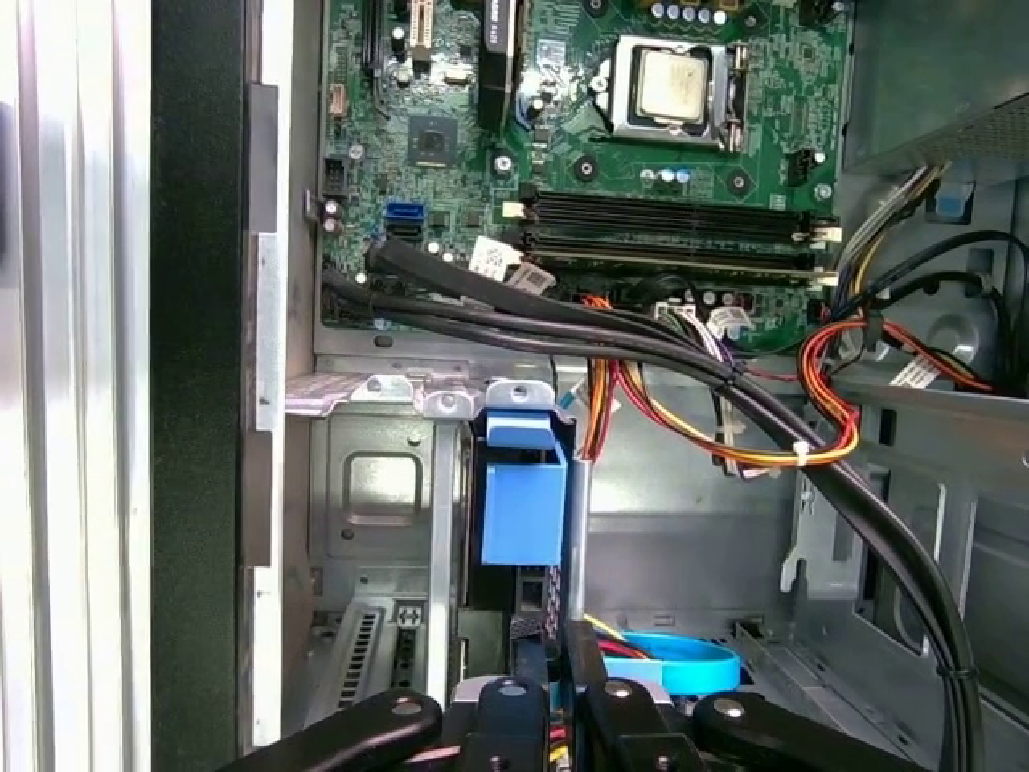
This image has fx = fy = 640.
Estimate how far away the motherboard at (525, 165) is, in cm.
30.6
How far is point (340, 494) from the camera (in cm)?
31.1
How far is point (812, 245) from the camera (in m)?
0.30
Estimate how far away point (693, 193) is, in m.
0.30
